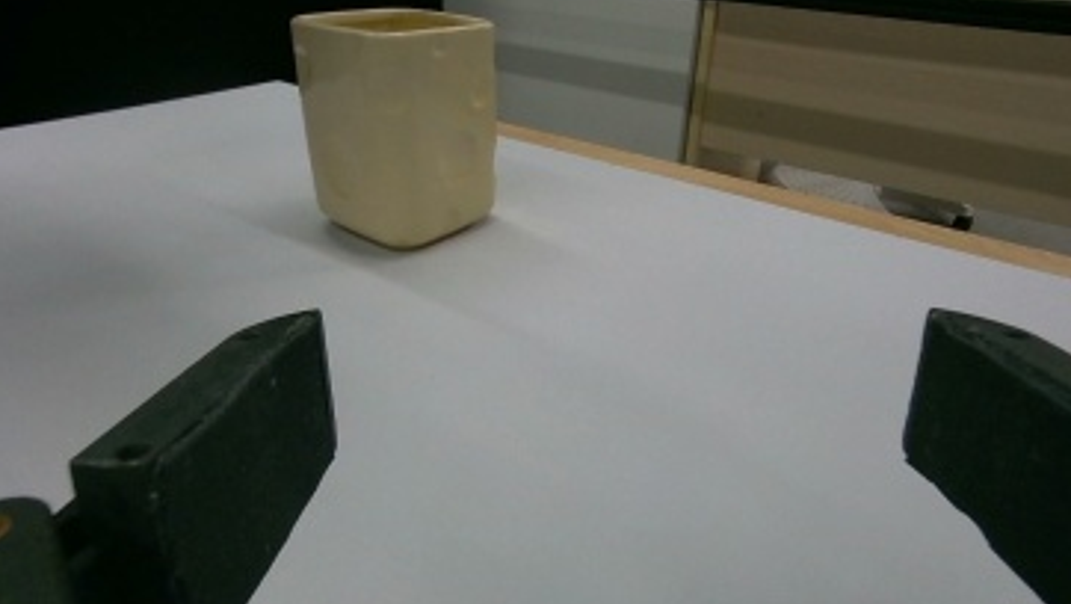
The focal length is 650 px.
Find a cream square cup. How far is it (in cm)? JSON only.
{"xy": [392, 63], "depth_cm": 28.7}
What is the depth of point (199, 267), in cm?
31.6
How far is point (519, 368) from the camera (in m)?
0.254
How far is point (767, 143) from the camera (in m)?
1.471
